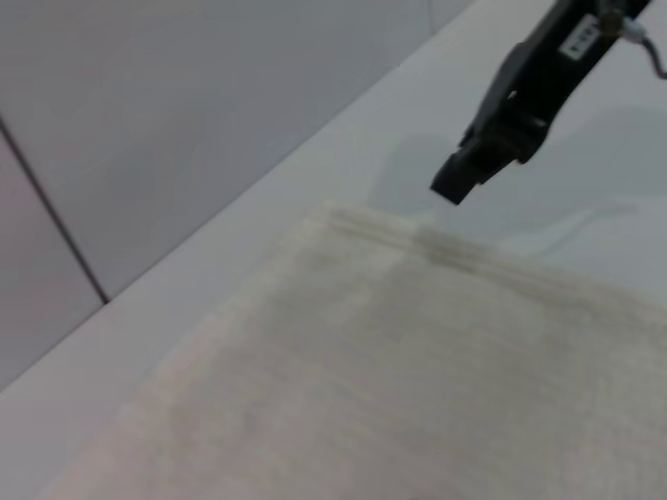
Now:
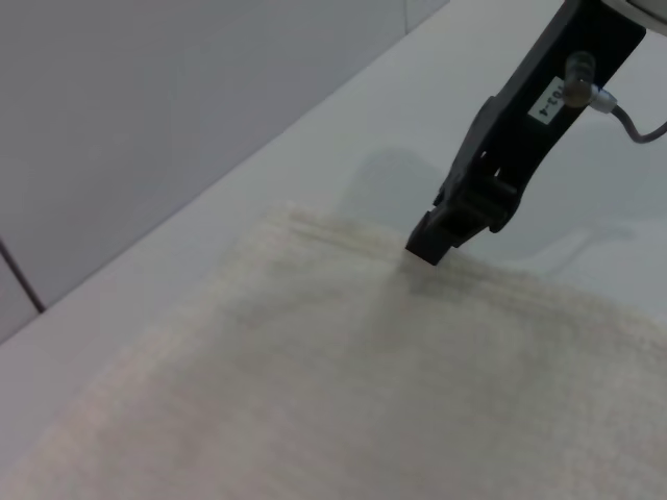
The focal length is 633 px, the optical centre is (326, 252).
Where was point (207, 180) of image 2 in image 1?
[250, 179]
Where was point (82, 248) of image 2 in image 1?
[143, 243]
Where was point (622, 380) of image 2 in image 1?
[628, 358]
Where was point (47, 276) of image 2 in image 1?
[113, 269]
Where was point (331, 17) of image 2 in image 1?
[361, 23]
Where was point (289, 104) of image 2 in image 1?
[322, 106]
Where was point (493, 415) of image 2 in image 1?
[513, 388]
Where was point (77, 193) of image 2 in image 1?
[138, 194]
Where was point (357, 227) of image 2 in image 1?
[389, 221]
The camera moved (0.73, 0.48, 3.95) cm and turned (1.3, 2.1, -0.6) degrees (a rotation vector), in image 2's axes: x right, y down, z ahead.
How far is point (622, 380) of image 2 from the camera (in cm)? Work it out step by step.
Match in image 1: (628, 358)
Lens distortion: small
Without the rotation = (628, 358) rotated by (-1.3, -2.1, 0.6) degrees = (600, 374)
Disparity in x = 600 - 622 = -22 px
Pixels from centre = 600 - 326 = 274 px
Depth = (focal length * move right - pixels from centre * move ahead) / disparity = (633 * 0.73 - 274 * 3.95) / (-22) = (462.09 - 1082.3) / (-22) = -620.21 / (-22) = 28.2 cm
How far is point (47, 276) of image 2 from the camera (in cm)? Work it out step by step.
Match in image 1: (113, 269)
Lens distortion: small
Without the rotation = (113, 269) rotated by (-1.3, -2.1, 0.6) degrees = (86, 281)
Disparity in x = 86 - 47 = 39 px
Pixels from centre = 86 - 326 = -240 px
Depth = (focal length * move right - pixels from centre * move ahead) / disparity = (633 * 0.73 - (-240) * 3.95) / 39 = (462.09 - (-948)) / 39 = 1410.09 / 39 = 36.2 cm
